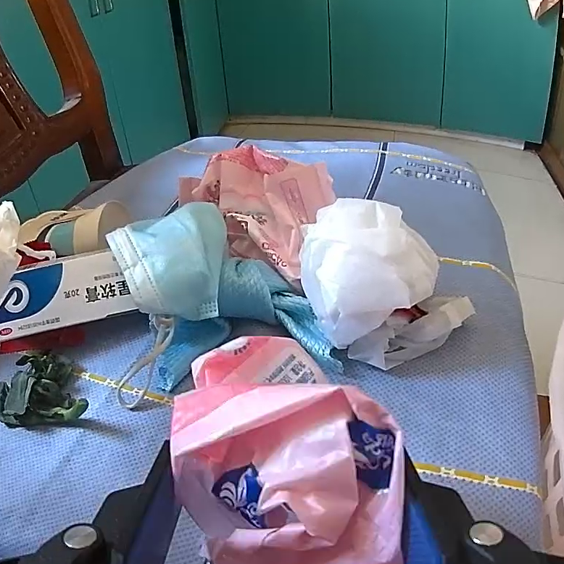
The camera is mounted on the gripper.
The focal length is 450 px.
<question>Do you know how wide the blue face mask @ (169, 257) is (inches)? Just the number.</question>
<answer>2.0</answer>
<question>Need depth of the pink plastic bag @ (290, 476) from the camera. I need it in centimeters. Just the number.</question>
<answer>9.4</answer>
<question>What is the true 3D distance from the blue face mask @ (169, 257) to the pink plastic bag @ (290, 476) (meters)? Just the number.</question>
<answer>0.150</answer>
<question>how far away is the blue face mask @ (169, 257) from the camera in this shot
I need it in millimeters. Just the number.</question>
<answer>213</answer>
